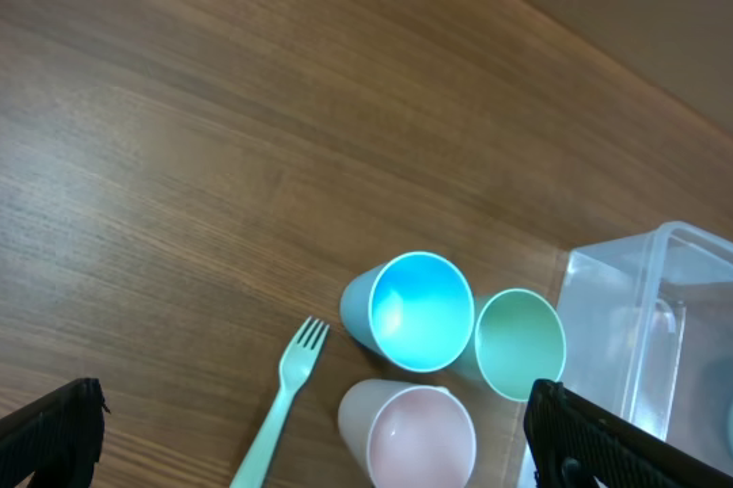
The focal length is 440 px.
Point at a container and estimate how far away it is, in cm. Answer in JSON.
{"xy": [661, 392], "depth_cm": 44.0}
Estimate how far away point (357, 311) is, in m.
0.300
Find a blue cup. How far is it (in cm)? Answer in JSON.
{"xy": [407, 300], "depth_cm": 35.2}
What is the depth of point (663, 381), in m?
0.442
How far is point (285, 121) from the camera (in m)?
0.360
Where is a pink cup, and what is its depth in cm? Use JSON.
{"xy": [407, 434], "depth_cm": 29.2}
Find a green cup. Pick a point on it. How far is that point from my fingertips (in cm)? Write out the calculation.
Where the fingertips would meet: at (313, 400), depth ≈ 9.5 cm
Green cup: at (513, 354), depth ≈ 33.5 cm
Forward = object depth - fingertip depth = 33.5 - 9.5 = 24.0 cm
Right of the fingertips ≈ 15.1 cm
Down from the fingertips ≈ 5.0 cm
Straight-line distance = sqrt(forward^2 + right^2 + down^2) = sqrt(24.0^2 + 15.1^2 + 5.0^2) = 28.8 cm
